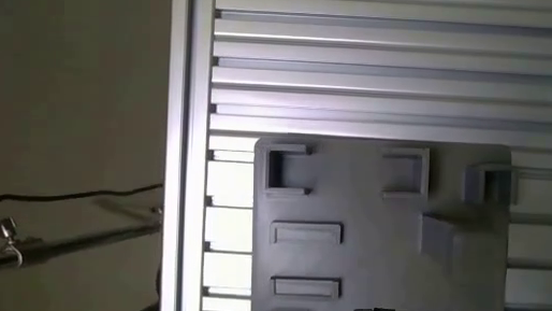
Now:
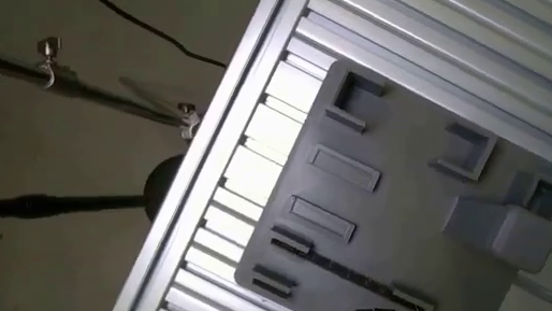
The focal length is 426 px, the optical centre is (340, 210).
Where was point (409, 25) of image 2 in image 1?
[309, 78]
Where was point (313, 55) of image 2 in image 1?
[235, 143]
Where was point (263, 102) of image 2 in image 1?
[209, 204]
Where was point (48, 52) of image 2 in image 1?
[7, 234]
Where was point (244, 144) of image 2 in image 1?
[209, 249]
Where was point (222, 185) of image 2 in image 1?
[206, 294]
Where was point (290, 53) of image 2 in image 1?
[214, 150]
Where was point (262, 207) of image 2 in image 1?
[249, 298]
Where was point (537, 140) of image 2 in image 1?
[471, 129]
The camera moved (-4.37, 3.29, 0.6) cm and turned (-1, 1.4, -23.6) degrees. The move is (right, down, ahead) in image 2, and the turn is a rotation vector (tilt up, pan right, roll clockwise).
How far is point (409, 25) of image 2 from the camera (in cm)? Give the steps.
Same point in image 1: (309, 78)
Lens distortion: small
With the camera's turn undone = (309, 78) rotated by (1, -1.4, 23.6) degrees = (356, 66)
Disparity in x = 356 - 409 = -53 px
Pixels from centre = 356 - 340 = 16 px
Depth = (focal length × move right - pixels from centre × move ahead) / disparity = (426 × (-4.37) - 16 × 0.6) / (-53) = (-1861.62 - 9.6) / (-53) = -1871.22 / (-53) = 35.3 cm
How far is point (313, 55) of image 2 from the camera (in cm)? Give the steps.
Same point in image 1: (235, 143)
Lens distortion: small
With the camera's turn undone = (235, 143) rotated by (1, -1.4, 23.6) degrees = (261, 96)
Disparity in x = 261 - 313 = -52 px
Pixels from centre = 261 - 340 = -79 px
Depth = (focal length × move right - pixels from centre × move ahead) / disparity = (426 × (-4.37) - (-79) × 0.6) / (-52) = (-1861.62 - (-47.4)) / (-52) = -1814.22 / (-52) = 34.9 cm
